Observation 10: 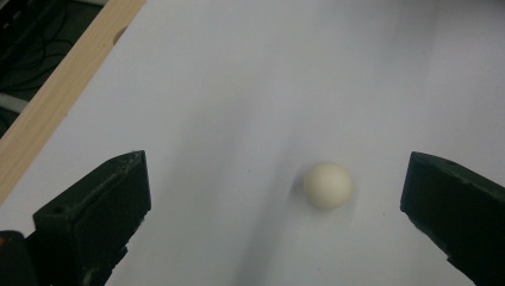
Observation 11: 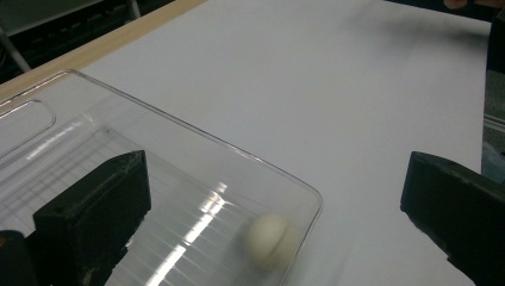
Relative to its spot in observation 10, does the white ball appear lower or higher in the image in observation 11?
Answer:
Lower
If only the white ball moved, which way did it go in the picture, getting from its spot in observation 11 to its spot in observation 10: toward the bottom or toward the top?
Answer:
Toward the top
